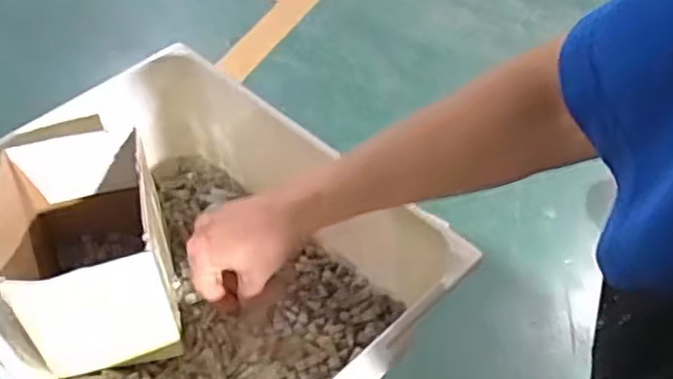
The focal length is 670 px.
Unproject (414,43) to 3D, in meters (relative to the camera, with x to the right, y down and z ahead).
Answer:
(0.212, -0.390, 1.834)

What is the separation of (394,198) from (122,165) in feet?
0.756

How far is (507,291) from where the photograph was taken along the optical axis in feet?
4.144

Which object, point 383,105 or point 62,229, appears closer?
point 62,229

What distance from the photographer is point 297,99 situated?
1579 mm

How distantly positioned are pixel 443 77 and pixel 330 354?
1.302 meters

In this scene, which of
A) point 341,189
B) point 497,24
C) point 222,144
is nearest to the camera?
point 341,189

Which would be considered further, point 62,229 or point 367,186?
point 62,229

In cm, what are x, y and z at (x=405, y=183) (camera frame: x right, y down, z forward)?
(4.5, -0.3, 43.7)

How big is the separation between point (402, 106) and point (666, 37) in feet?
4.483

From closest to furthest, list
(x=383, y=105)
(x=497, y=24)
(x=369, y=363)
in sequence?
(x=369, y=363) < (x=383, y=105) < (x=497, y=24)

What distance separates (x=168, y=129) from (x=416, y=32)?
1.340 metres

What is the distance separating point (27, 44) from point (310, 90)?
852 millimetres

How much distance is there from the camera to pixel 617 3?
1.020ft

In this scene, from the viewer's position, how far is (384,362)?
0.419 meters

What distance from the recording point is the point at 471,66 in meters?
1.759

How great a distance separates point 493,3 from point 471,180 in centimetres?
166.1

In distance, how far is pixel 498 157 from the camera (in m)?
0.402

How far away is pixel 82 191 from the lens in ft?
1.779

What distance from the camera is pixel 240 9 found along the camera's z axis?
80.34 inches

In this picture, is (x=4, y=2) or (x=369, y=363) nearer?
(x=369, y=363)

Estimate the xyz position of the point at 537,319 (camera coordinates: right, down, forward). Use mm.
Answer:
(373, 243, 1229)

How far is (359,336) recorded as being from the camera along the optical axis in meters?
0.532
